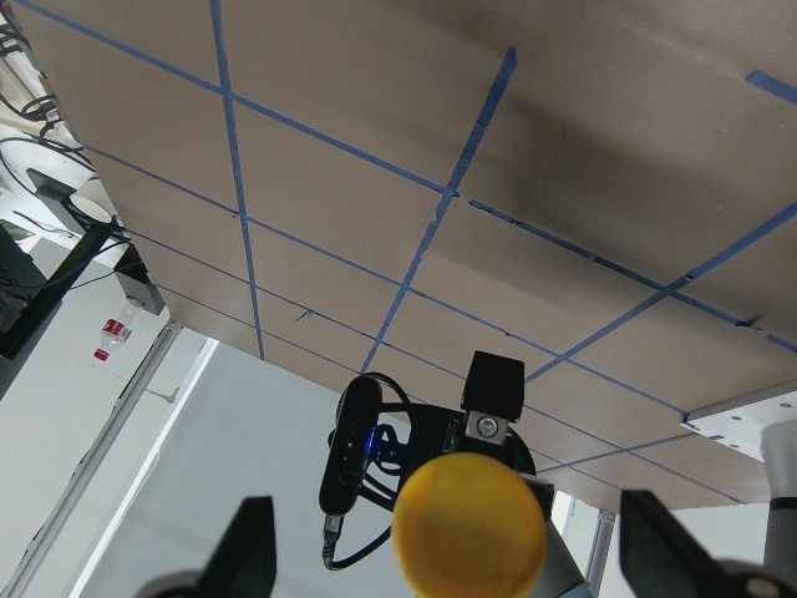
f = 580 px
Q1. What's the left-right, up-down, front-back correction to get the jaws on the cap at (471, 525) (centimetres)?
A1. It's 0.7 centimeters to the right, 0.2 centimeters down and 0.6 centimeters back.

